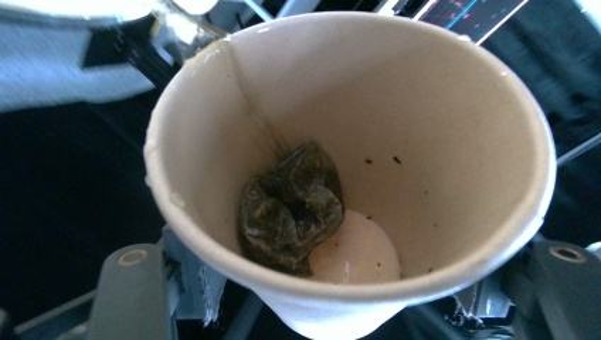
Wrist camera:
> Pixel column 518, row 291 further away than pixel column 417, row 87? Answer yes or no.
No.
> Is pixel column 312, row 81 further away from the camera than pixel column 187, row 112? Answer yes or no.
Yes.
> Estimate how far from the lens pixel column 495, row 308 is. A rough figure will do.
7 cm.
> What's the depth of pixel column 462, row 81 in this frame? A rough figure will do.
8 cm.
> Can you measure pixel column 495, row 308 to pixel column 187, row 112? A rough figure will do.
9 cm.
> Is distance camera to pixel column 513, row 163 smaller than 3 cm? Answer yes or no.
No.
